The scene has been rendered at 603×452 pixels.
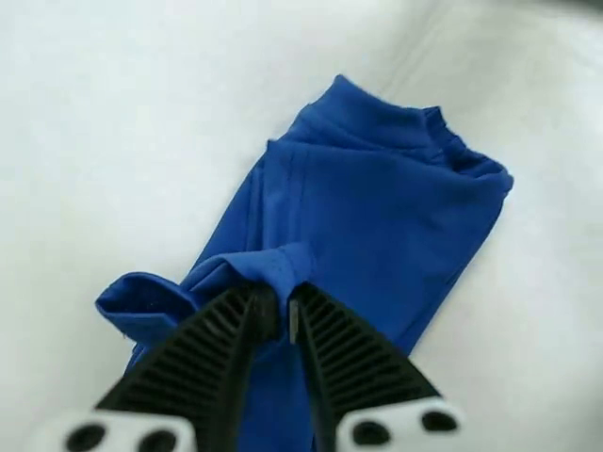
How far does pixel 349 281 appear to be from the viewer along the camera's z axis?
0.198 meters

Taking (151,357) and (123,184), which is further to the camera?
(123,184)

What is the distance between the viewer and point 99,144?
0.737 ft

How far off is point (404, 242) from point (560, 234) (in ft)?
0.240

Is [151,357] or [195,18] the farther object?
[195,18]

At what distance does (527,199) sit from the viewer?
0.199 metres

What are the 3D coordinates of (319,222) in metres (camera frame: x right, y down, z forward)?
(0.009, -0.001, 0.196)

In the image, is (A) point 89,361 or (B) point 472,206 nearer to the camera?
(B) point 472,206

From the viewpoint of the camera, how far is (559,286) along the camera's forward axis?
0.202 m

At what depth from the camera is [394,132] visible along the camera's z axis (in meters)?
0.189

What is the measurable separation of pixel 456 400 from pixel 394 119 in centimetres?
14.3

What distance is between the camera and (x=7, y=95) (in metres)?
0.229

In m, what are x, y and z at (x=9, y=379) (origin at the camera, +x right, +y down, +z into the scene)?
(-0.172, 0.091, 0.251)

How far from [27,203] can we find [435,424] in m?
0.240

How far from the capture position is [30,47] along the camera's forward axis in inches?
8.80

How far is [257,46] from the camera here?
0.207m

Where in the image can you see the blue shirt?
[378,208]

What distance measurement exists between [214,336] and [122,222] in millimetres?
151
